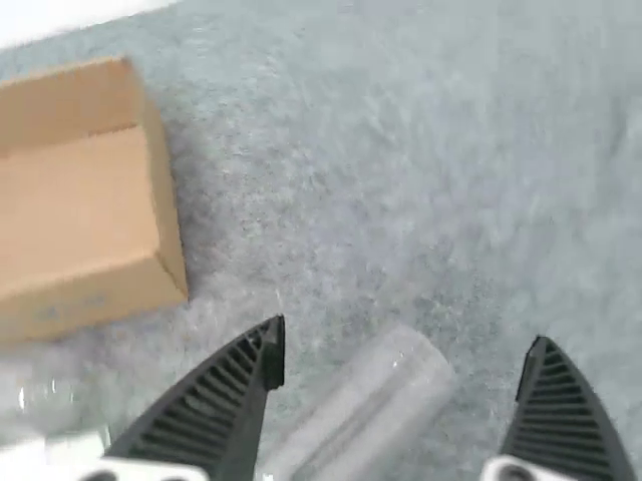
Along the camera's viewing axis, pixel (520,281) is 26.7 cm out.
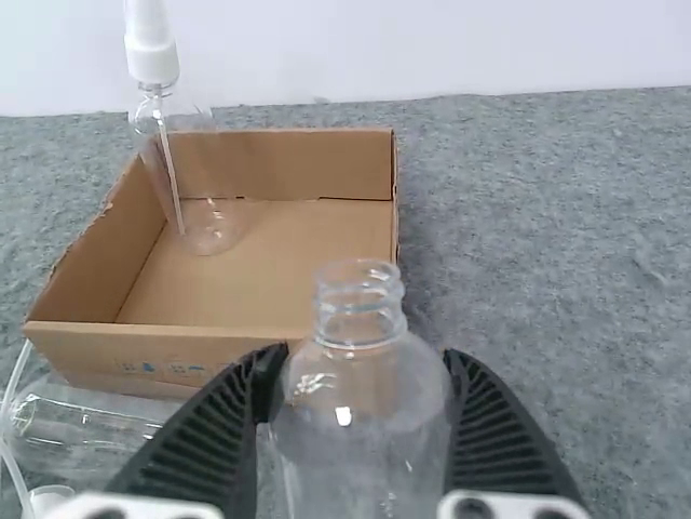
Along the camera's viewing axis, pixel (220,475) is 8.4 cm out.
